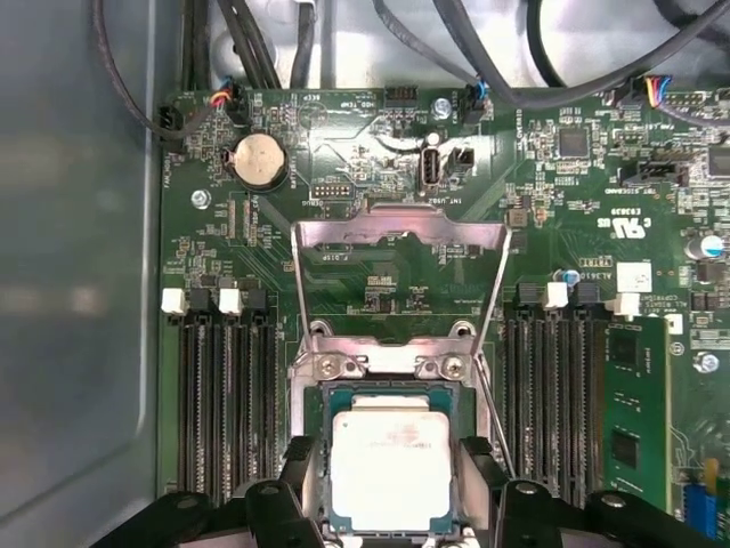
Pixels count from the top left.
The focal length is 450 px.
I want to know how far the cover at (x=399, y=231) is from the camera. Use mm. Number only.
175
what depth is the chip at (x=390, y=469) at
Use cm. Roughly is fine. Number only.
16
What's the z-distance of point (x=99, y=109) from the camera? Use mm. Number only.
142
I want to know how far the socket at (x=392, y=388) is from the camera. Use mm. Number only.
168
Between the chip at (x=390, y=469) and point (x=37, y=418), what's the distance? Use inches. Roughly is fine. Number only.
4
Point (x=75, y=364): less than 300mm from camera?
yes
